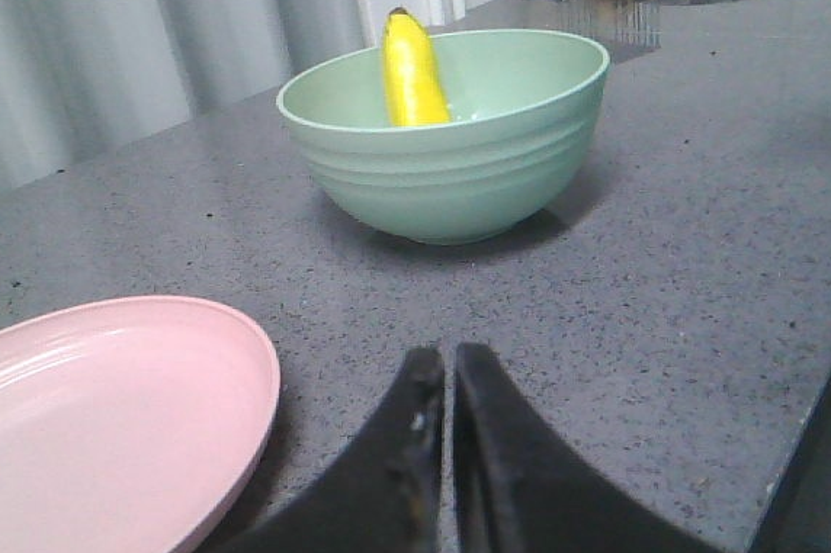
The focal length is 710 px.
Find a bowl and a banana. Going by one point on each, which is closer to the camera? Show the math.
Bowl: at (452, 183), depth ≈ 35.8 cm
Banana: at (414, 93), depth ≈ 46.6 cm
Comparison: 35.8 < 46.6
Answer: bowl
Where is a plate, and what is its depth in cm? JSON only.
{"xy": [127, 410], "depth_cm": 32.6}
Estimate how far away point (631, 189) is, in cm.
47.9
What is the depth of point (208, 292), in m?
0.42
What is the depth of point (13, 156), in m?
0.65
